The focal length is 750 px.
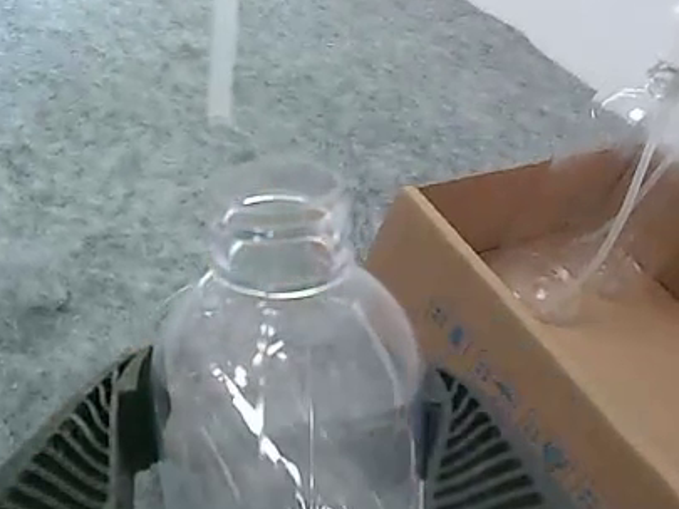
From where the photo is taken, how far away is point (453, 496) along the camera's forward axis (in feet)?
0.323

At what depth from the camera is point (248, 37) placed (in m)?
0.451

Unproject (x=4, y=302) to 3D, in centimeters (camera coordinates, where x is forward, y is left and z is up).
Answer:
(25.1, 11.3, -1.6)

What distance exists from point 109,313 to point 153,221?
0.056 metres

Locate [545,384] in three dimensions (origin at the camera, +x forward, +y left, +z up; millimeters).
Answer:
(223, -59, -37)

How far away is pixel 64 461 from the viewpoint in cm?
10.1

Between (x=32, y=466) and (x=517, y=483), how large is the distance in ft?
0.204

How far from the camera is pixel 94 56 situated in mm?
372

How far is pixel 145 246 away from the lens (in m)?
0.293

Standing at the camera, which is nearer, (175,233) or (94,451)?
(94,451)

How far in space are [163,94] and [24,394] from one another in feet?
0.604

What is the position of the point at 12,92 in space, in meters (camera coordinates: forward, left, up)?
(0.334, 0.148, 0.073)

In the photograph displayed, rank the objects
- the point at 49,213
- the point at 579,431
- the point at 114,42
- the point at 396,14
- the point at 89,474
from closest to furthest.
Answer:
the point at 89,474, the point at 579,431, the point at 49,213, the point at 114,42, the point at 396,14

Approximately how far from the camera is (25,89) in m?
0.337

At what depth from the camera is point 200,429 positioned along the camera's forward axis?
119 mm

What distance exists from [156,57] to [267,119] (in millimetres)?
66

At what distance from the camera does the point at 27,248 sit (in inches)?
10.78

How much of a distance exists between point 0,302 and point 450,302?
150mm

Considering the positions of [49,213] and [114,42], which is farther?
[114,42]

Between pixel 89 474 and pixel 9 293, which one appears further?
pixel 9 293

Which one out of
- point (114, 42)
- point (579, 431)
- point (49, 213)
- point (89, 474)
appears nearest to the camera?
point (89, 474)

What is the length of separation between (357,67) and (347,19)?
57 millimetres

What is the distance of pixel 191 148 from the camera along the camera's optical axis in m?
0.345
